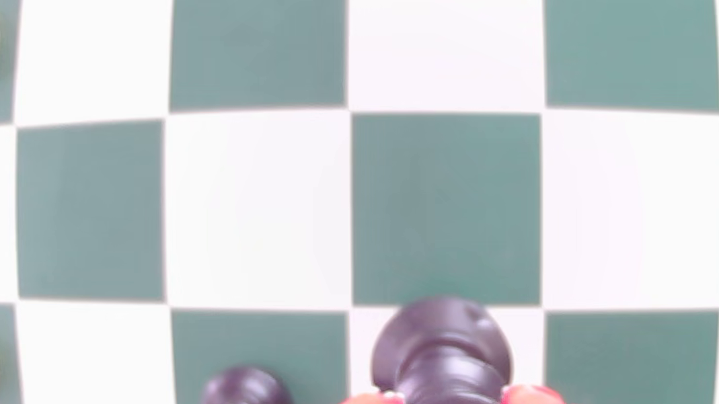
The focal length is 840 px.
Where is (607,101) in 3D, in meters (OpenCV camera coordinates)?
(0.048, -0.020, 0.155)

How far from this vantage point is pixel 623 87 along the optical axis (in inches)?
6.10

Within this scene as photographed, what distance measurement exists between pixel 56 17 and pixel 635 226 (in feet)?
0.425

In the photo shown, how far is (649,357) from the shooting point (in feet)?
0.507

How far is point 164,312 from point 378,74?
0.064 m

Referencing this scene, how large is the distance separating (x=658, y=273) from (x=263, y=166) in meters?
0.080

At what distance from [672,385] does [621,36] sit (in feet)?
0.232

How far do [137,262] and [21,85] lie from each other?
0.049 m

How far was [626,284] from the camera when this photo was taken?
155 millimetres

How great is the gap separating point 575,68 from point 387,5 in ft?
0.127

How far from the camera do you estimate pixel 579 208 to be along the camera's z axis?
0.511 ft

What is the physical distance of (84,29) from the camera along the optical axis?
16.5 centimetres

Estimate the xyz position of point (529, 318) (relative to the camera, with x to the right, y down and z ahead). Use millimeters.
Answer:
(33, 22, 157)

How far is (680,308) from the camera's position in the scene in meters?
0.154

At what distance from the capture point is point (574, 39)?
15.6 centimetres

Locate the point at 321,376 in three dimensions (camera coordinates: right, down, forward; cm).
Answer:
(-0.8, 3.4, 16.1)

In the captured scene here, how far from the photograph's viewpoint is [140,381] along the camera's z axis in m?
0.164

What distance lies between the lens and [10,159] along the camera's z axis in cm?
16.7
